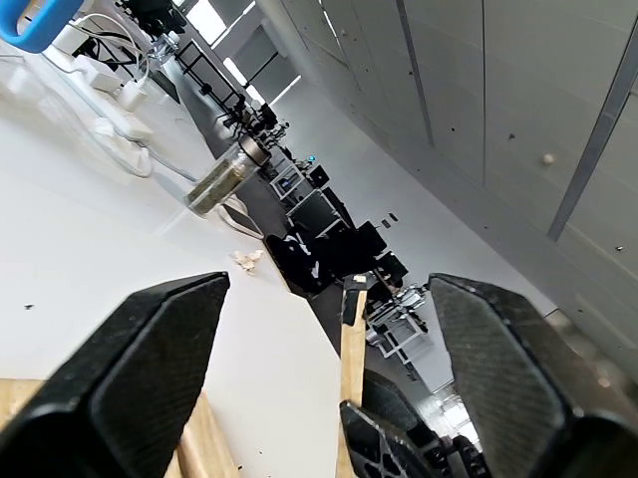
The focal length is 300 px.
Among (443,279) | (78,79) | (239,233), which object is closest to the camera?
(443,279)

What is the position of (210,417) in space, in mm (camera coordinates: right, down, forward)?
(-101, 137, 266)

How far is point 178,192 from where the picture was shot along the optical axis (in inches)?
23.11

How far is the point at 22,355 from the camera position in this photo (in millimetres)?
198

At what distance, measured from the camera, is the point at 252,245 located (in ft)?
2.398

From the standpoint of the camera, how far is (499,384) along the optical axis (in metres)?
0.061

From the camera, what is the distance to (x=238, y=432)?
0.304 m

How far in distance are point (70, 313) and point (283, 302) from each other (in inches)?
16.07

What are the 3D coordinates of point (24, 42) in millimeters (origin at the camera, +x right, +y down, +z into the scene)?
(-285, -207, 275)

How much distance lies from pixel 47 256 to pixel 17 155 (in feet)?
0.465

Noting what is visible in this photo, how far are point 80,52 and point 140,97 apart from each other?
12.5 centimetres

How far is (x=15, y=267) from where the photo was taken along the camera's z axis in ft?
0.763

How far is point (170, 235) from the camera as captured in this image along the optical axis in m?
0.456

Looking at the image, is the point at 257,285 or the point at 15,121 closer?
the point at 15,121

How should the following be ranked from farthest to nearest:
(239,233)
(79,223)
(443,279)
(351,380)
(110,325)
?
(239,233) > (79,223) > (351,380) > (443,279) > (110,325)

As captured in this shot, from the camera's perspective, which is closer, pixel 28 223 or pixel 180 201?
pixel 28 223

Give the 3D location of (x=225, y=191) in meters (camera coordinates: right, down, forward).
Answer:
(-0.197, -0.137, 0.595)

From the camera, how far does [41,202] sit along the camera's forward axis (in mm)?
298

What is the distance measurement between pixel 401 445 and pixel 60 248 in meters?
0.329

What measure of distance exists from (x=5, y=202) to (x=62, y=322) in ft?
0.425

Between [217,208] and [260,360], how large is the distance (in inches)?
16.41

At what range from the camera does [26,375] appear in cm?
19.1

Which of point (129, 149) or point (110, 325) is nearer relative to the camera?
point (110, 325)
